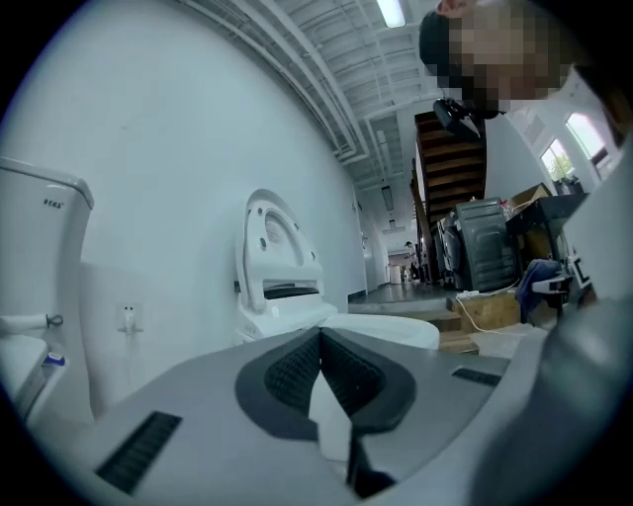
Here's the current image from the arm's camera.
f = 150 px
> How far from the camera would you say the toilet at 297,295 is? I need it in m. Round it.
About 0.5 meters.
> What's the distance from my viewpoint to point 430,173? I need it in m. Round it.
About 2.0 meters.
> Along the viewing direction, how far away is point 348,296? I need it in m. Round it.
About 1.6 meters.
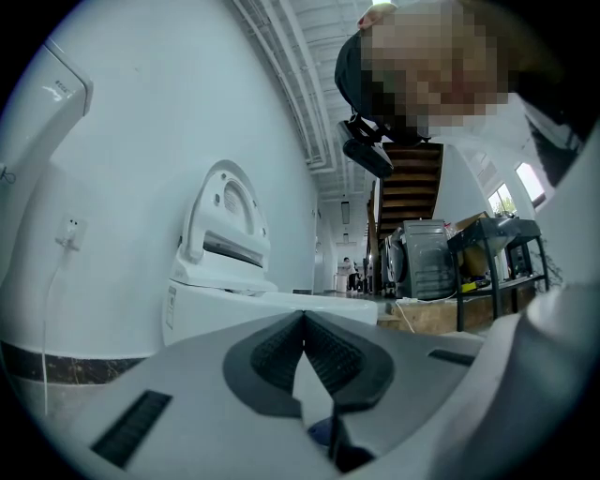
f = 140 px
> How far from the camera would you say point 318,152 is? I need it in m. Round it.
About 2.2 meters.
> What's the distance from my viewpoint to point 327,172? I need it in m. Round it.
About 2.5 meters.
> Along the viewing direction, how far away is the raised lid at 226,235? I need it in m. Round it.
About 0.4 meters.
